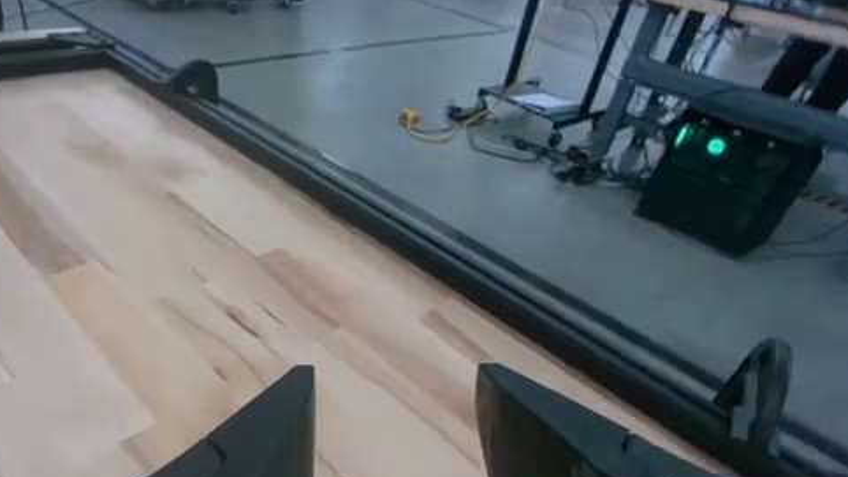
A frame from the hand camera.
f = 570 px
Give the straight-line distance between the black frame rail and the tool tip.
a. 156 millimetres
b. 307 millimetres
b
